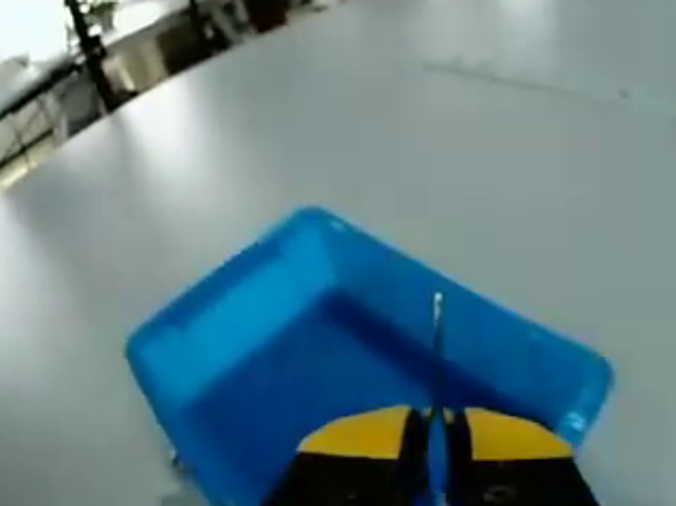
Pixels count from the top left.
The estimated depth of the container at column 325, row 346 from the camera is 23.1 cm.
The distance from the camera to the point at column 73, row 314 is 31.2 cm.
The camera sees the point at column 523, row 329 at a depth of 14.8 cm.
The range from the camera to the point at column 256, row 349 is 24.0 cm.
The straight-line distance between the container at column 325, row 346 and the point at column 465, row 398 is 7.8 cm.
